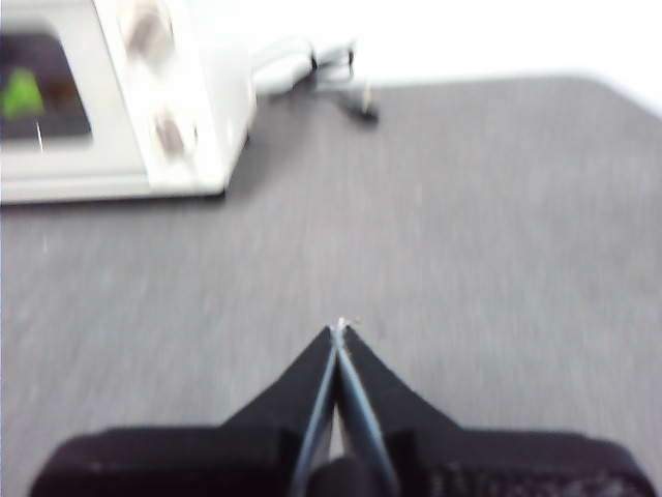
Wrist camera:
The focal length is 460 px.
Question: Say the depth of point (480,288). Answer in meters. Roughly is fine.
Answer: 0.33

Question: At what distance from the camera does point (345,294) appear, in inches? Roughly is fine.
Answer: 13

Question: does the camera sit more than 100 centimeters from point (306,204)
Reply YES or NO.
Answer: NO

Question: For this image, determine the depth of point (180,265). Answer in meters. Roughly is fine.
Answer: 0.36

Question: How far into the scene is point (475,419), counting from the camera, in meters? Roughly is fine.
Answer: 0.24

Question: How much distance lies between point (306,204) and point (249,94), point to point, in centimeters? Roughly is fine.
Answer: 17

